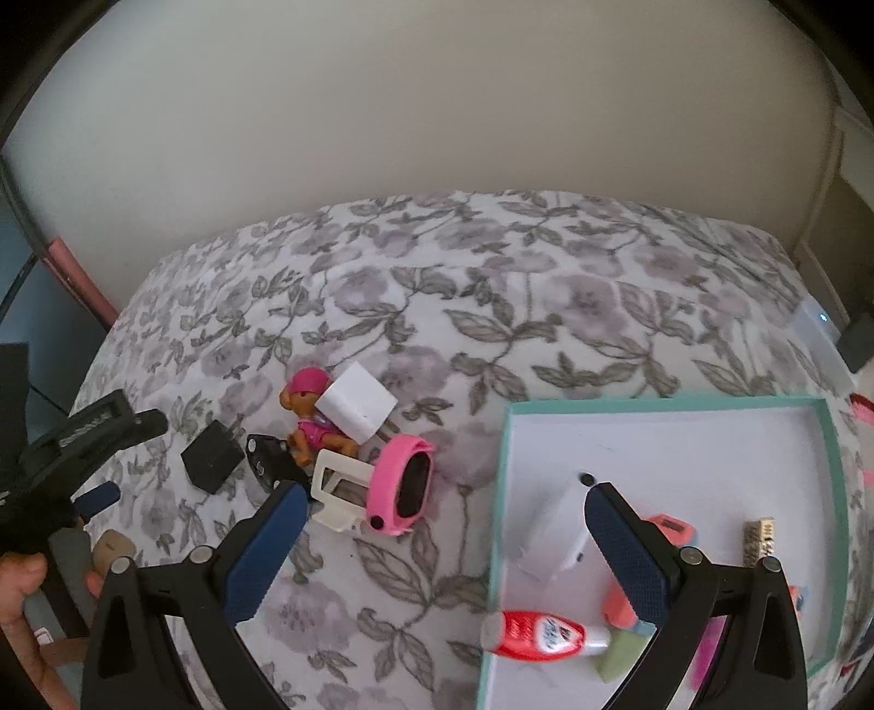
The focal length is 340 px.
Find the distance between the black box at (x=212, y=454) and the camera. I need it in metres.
0.226m
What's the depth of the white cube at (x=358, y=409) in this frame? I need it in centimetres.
20.8cm
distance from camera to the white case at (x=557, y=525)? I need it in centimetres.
14.1cm
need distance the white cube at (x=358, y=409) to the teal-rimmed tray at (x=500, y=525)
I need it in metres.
0.110m
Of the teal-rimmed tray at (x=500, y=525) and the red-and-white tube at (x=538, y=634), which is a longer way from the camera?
the teal-rimmed tray
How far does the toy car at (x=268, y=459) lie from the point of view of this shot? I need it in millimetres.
210mm
